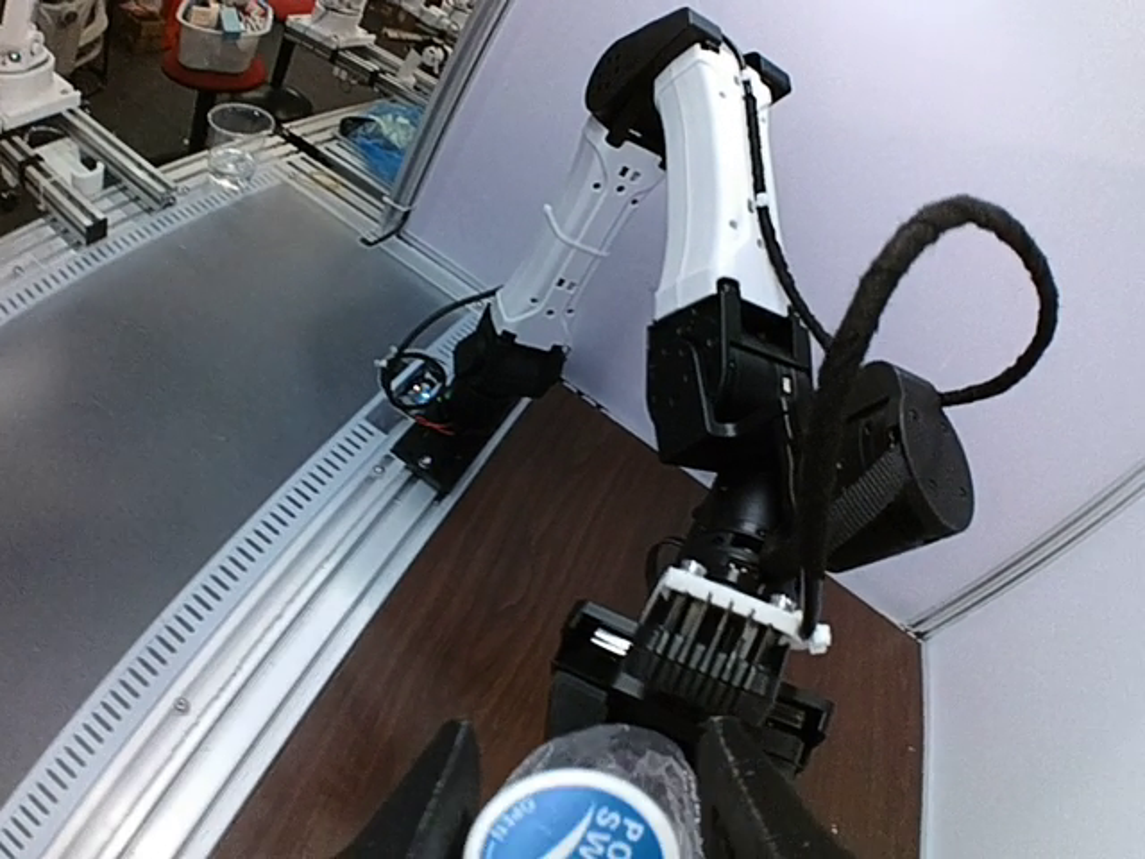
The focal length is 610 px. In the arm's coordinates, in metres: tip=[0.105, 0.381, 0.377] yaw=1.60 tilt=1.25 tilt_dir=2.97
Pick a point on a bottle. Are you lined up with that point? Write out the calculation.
Bottle: pixel (605, 791)
Spot straight below the gripper: (309, 839)
Gap right in the picture ≈ -0.002 m
Gap up in the picture ≈ -0.009 m (measured in the arm's xy plane; from this camera angle, the point appears above the landing spot)
Picture right, in the arm's axes = (cos(yaw), sin(yaw)) = (cos(1.60), sin(1.60)) = (-0.029, 1.000)
Picture up, in the arm's axes = (-sin(yaw), cos(yaw)) = (-1.000, -0.029)
Move = gap right × picture right + gap up × picture up = -0.002 × (-0.029, 1.000) + (-0.009) × (-1.000, -0.029) = (0.009, -0.002) m
New position = tip + move = (0.105, 0.381) + (0.009, -0.002) = (0.114, 0.379) m
Distance to move = √(0.009² + (-0.002)²) = 0.009 m
Lined up (within 0.02 m)? 0.009 < 0.02, so yes
